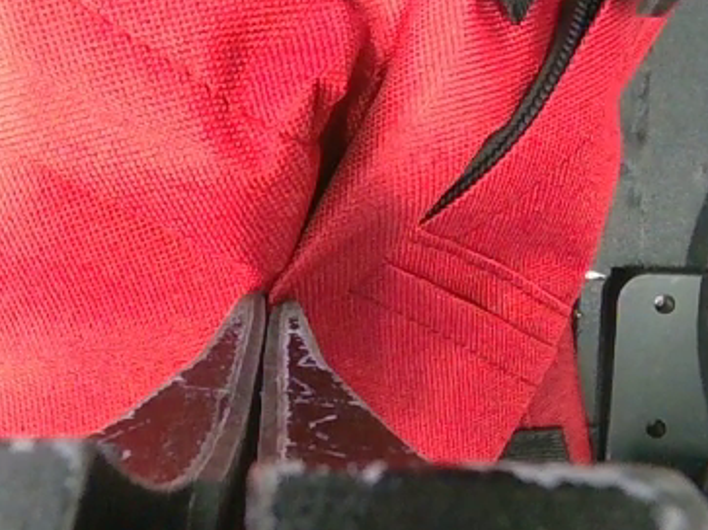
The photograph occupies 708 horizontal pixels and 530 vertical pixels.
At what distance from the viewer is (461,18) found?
131mm

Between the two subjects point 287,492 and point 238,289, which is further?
point 238,289

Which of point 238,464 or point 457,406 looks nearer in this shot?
point 238,464

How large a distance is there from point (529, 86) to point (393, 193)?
32 mm

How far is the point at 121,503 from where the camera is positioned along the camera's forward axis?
4.1cm

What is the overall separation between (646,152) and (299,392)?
18.9 cm

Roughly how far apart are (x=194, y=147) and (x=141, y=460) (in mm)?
64

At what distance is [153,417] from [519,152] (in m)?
0.092

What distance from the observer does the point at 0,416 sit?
0.155 metres

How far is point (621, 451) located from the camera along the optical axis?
0.254m

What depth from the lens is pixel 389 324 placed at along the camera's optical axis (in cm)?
16.2

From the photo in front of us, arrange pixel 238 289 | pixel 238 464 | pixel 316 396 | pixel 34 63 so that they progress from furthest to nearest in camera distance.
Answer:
1. pixel 238 289
2. pixel 34 63
3. pixel 316 396
4. pixel 238 464

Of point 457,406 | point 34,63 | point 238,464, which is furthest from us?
point 457,406

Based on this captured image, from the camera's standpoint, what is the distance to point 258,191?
0.127 meters

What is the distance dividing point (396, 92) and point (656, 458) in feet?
0.578

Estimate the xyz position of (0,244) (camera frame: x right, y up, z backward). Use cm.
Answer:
(-6.5, 0.4, -13.7)

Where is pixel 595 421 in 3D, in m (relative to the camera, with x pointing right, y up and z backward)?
(0.079, -0.051, -0.259)

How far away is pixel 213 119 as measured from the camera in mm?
124

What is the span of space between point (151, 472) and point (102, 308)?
0.083 metres

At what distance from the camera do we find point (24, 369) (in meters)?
0.152

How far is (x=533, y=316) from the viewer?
0.178 m

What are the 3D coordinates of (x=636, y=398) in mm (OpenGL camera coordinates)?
(90, -43, -253)

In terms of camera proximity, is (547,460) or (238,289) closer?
(238,289)
